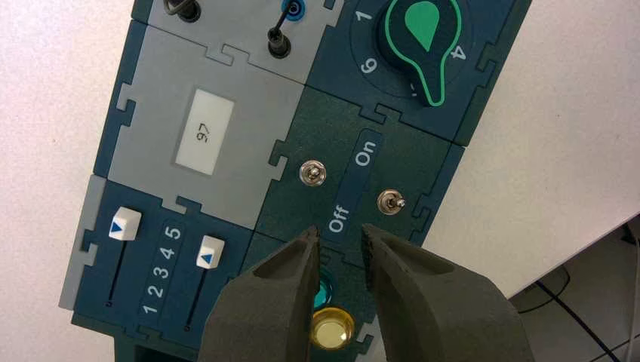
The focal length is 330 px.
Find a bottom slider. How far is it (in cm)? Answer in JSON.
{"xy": [210, 251], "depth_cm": 20.0}
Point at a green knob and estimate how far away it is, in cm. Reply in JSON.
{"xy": [422, 38], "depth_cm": 17.8}
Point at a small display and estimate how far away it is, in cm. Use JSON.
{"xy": [204, 134], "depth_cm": 20.1}
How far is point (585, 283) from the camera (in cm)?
47.8
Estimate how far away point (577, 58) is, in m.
0.29
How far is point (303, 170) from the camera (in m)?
0.20
